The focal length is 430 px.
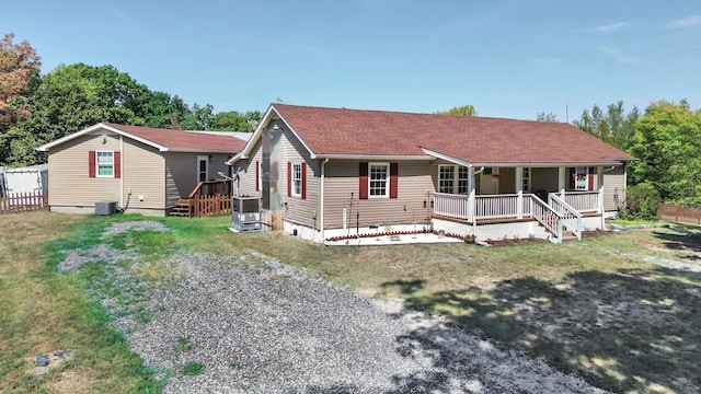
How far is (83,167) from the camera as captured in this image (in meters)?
20.0

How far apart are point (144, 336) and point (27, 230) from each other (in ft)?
38.8

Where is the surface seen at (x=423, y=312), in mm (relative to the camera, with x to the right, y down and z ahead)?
(1375, 2181, 8141)

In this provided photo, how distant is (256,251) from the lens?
13.1 metres

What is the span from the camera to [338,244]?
47.3 feet

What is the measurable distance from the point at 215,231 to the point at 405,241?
699 cm

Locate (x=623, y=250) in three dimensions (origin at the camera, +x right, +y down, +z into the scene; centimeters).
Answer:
(898, 175, 1418)

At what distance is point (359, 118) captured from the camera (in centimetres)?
1862

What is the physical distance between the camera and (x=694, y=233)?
17.6 m

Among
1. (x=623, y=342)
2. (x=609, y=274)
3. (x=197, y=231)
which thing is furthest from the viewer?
(x=197, y=231)

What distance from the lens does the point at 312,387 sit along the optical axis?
5.35 metres

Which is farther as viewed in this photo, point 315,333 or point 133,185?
point 133,185

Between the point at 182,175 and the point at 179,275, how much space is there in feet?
37.6

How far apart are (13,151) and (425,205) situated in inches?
1204

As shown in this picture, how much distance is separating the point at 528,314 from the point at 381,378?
384cm

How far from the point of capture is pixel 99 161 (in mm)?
19969

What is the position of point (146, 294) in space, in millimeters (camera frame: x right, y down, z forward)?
(-4137, 1985, 8734)

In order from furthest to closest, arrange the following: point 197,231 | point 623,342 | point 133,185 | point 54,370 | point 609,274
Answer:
1. point 133,185
2. point 197,231
3. point 609,274
4. point 623,342
5. point 54,370

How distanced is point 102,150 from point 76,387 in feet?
56.9

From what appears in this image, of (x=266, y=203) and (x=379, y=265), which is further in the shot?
(x=266, y=203)

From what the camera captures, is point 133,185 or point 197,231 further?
point 133,185

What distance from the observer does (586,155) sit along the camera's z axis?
64.0 ft

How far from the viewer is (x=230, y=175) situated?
23859 mm
